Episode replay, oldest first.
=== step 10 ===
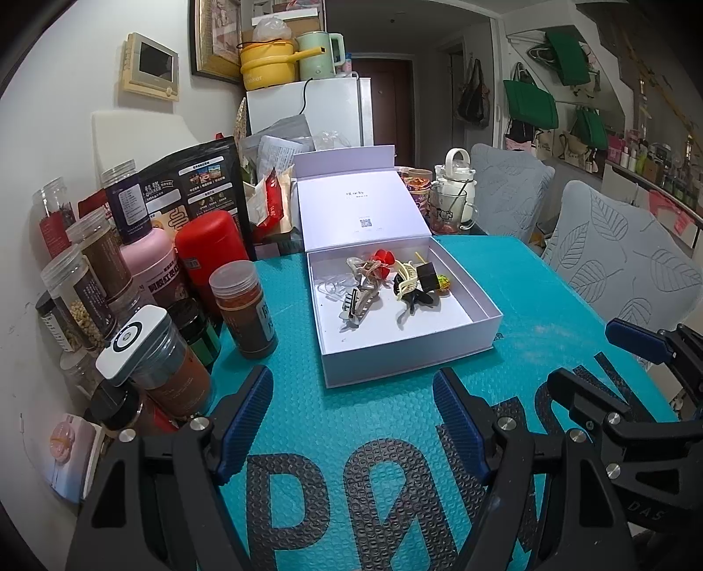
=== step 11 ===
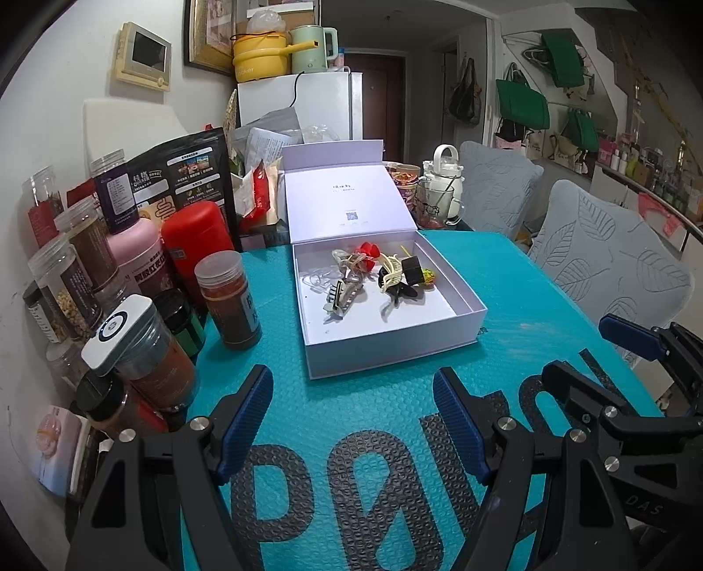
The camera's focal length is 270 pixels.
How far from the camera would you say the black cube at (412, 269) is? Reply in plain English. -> 37.6 centimetres from the camera.
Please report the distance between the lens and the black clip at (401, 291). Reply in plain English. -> 40.5 centimetres, roughly.
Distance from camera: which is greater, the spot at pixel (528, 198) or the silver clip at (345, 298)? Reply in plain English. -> The spot at pixel (528, 198) is deeper.
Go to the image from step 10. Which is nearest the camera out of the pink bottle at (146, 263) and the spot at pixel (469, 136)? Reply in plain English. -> It's the pink bottle at (146, 263).
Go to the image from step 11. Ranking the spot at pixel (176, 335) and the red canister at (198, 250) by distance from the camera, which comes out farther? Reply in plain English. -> The red canister at (198, 250) is farther.
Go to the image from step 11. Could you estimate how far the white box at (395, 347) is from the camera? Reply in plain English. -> I'd say 29.6 centimetres.
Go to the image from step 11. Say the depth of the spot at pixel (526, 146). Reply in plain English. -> The camera is 148.9 centimetres from the spot at pixel (526, 146).
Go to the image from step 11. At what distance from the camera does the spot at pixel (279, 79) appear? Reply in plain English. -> 78.0 centimetres from the camera.
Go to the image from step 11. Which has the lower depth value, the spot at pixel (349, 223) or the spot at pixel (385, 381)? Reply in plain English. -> The spot at pixel (385, 381).
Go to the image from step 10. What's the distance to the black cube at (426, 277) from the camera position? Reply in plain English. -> I'd estimate 37.2 centimetres.
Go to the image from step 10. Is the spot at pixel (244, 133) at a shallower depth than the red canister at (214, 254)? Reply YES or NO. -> NO.
